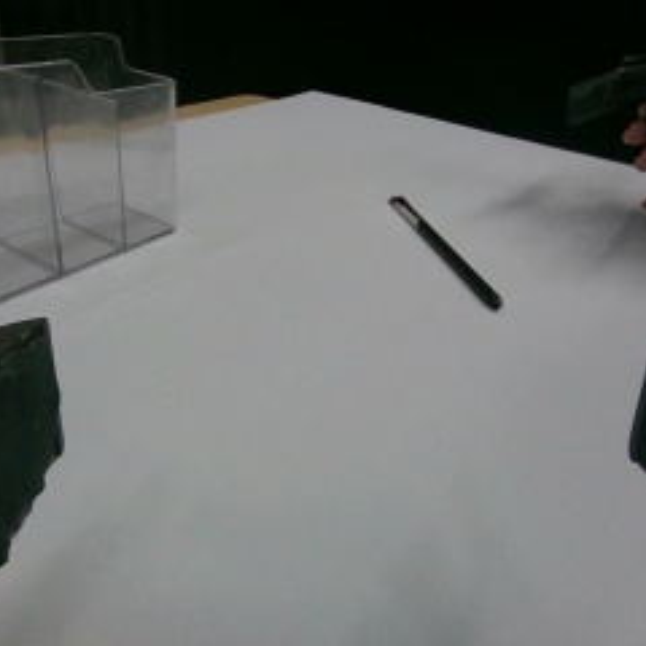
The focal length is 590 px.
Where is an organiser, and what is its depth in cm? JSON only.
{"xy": [30, 127], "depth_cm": 25.2}
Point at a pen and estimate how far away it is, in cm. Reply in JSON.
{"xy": [399, 203], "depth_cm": 42.0}
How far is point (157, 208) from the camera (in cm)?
33.5
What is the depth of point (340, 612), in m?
0.158
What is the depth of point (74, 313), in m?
0.271
